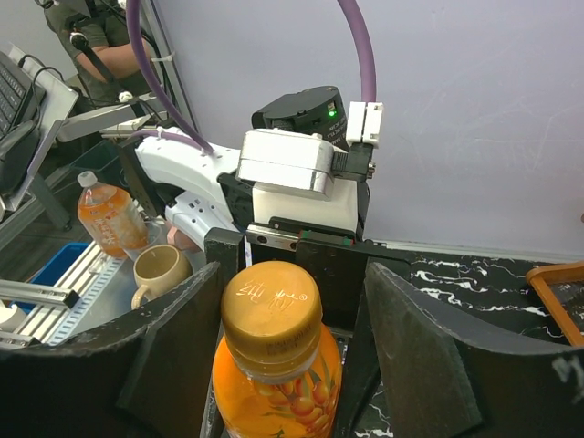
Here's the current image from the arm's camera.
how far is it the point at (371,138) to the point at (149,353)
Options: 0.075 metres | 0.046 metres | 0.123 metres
0.123 metres
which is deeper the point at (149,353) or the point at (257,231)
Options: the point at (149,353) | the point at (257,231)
the point at (257,231)
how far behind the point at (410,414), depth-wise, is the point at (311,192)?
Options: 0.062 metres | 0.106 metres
0.062 metres
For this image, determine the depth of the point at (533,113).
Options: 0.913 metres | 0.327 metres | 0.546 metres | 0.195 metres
0.546 metres
